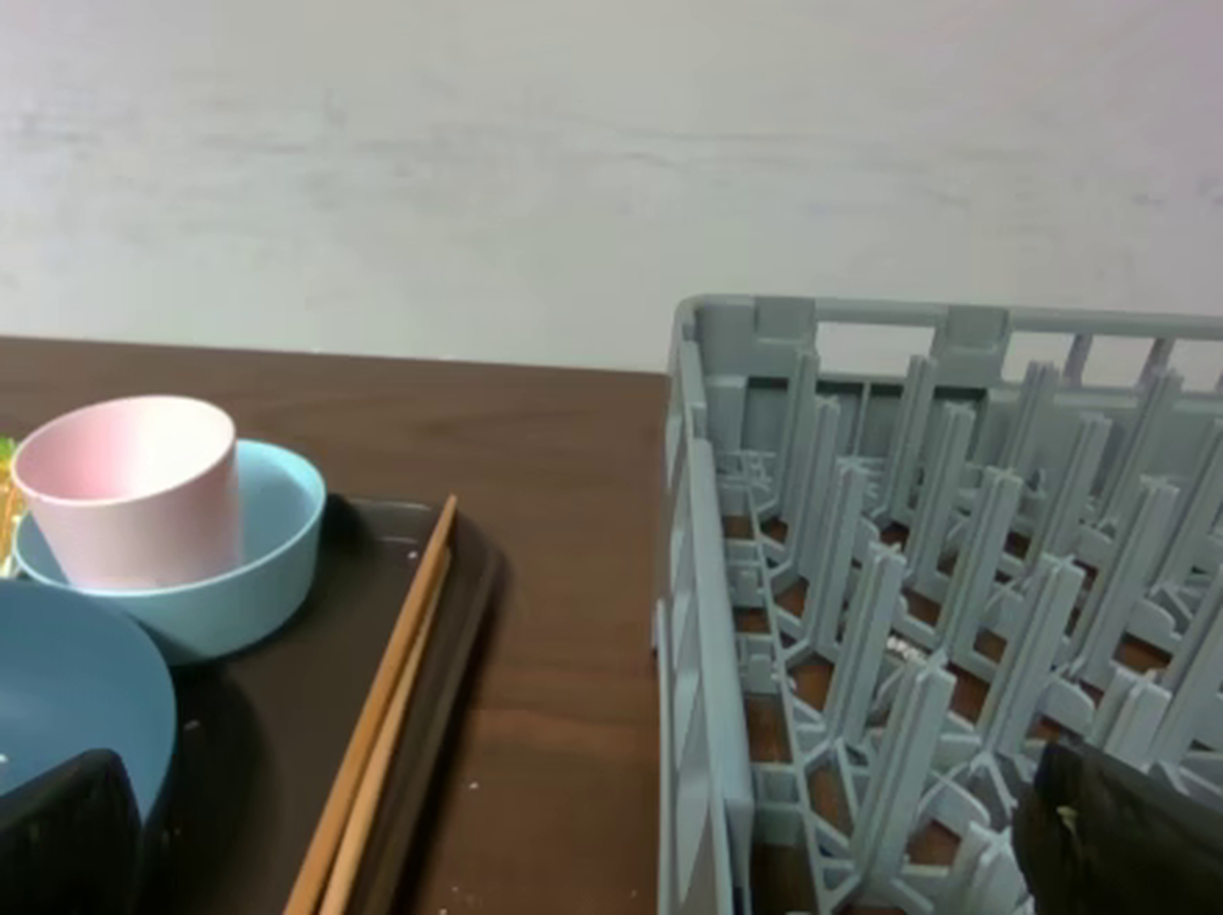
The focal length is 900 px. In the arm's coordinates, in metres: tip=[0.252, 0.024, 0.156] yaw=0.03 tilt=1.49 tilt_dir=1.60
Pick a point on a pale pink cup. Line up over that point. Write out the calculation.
Pale pink cup: pixel (123, 467)
Going straight down, the gripper lands: below the image
Gap right in the image: about -0.172 m
Gap up in the image: about 0.241 m
Image right, in the arm's axes = (cos(yaw), sin(yaw)) = (cos(0.03), sin(0.03)) = (1.000, 0.030)
Image up, in the arm's axes = (-sin(yaw), cos(yaw)) = (-0.030, 1.000)
Move = gap right * image right + gap up * image up = -0.172 * (1.000, 0.030) + 0.241 * (-0.030, 1.000) = (-0.179, 0.236) m
New position = tip + move = (0.252, 0.024) + (-0.179, 0.236) = (0.073, 0.260) m
Length of the move = sqrt((-0.179)^2 + 0.236^2) = 0.296 m
Lined up already (within 0.02 m)? 0.296 >= 0.02, so no
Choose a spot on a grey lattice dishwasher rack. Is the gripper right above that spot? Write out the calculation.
Grey lattice dishwasher rack: pixel (988, 558)
Going straight down, the gripper lands: below the image
Gap right in the image: about 0.154 m
Gap up in the image: about 0.209 m
Image right, in the arm's axes = (cos(yaw), sin(yaw)) = (cos(0.03), sin(0.03)) = (1.000, 0.030)
Image up, in the arm's axes = (-sin(yaw), cos(yaw)) = (-0.030, 1.000)
Move = gap right * image right + gap up * image up = 0.154 * (1.000, 0.030) + 0.209 * (-0.030, 1.000) = (0.148, 0.214) m
New position = tip + move = (0.252, 0.024) + (0.148, 0.214) = (0.400, 0.238) m
Length of the move = sqrt(0.148^2 + 0.214^2) = 0.260 m
Lined up (within 0.02 m)? 0.260 >= 0.02, so no
